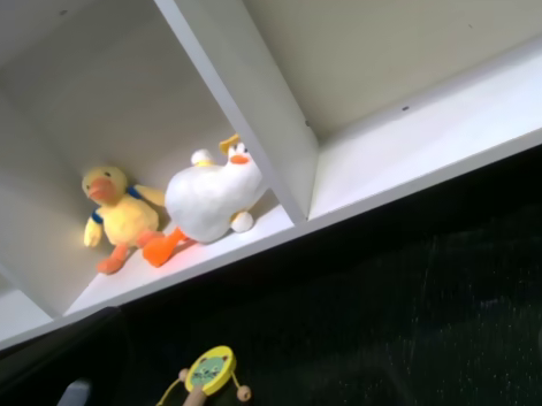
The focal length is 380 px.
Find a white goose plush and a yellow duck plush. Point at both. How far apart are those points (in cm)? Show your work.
White goose plush: pixel (213, 192), depth ~ 35.2 cm
Yellow duck plush: pixel (123, 215), depth ~ 47.3 cm
Offset across the image ~ 14.6 cm
Depth offset = 47.3 - 35.2 = 12.1 cm
Total distance = sqrt(offset across the image**2 + depth offset**2) = sqrt(14.6**2 + 12.1**2) = 19.0 cm
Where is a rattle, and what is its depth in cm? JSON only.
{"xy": [211, 372], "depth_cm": 35.2}
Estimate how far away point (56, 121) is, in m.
0.479
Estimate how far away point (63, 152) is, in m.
0.500
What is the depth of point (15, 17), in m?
0.350
